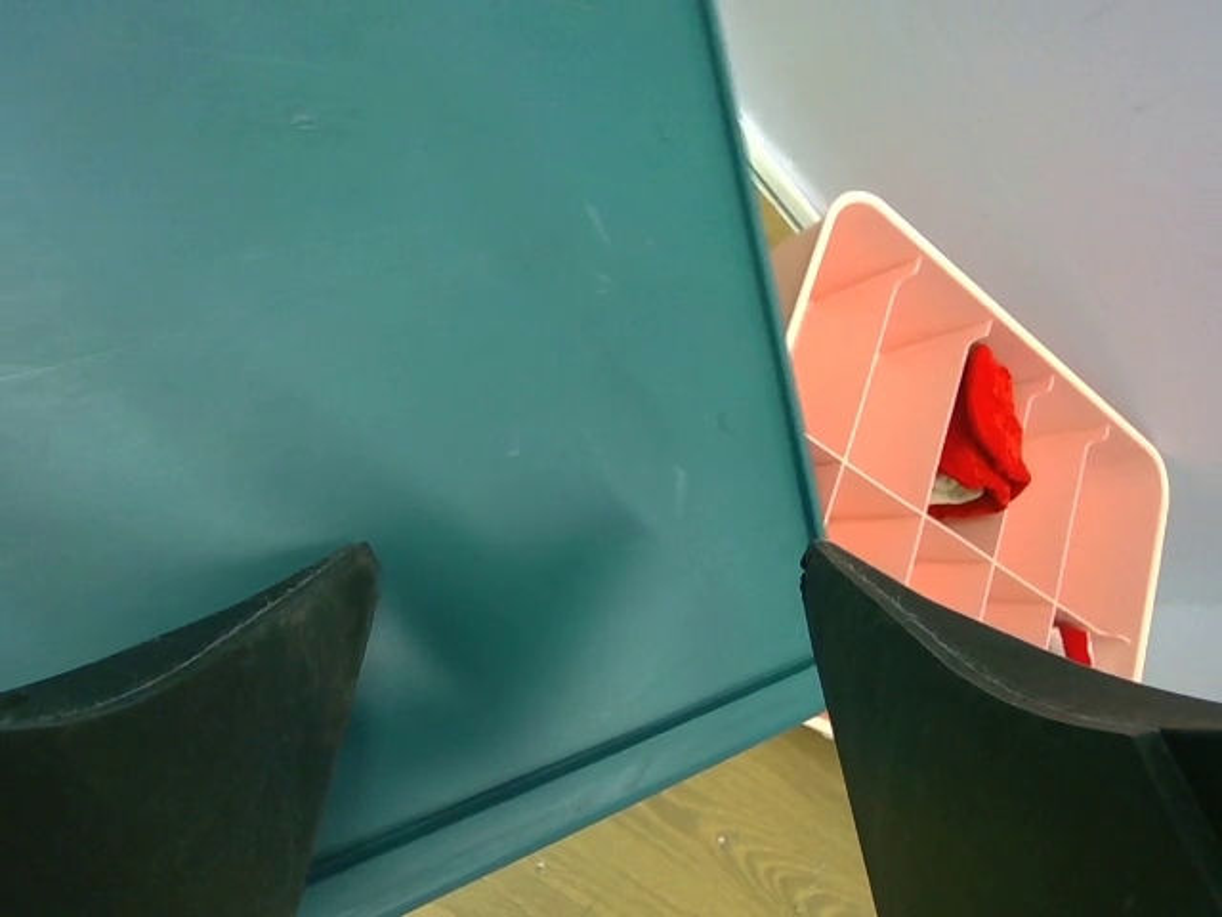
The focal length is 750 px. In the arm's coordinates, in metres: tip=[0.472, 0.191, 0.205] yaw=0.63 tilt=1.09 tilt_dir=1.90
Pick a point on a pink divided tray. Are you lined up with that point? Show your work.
Pink divided tray: pixel (881, 304)
Going straight down, the gripper lands at: (538, 562)
Offset right in the picture ≈ 0.224 m
Offset up in the picture ≈ 0.127 m
Picture right, in the arm's axes = (cos(yaw), sin(yaw)) = (cos(0.63), sin(0.63)) = (0.808, 0.589)
Picture up, in the arm's axes = (-sin(yaw), cos(yaw)) = (-0.589, 0.808)
Move = offset right × picture right + offset up × picture up = 0.224 × (0.808, 0.589) + 0.127 × (-0.589, 0.808) = (0.106, 0.235) m
New position = tip + move = (0.472, 0.191) + (0.106, 0.235) = (0.578, 0.426) m
Length of the move = √(0.106² + 0.235²) = 0.258 m
Lined up (within 0.02 m)? 0.258 ≥ 0.02, so no
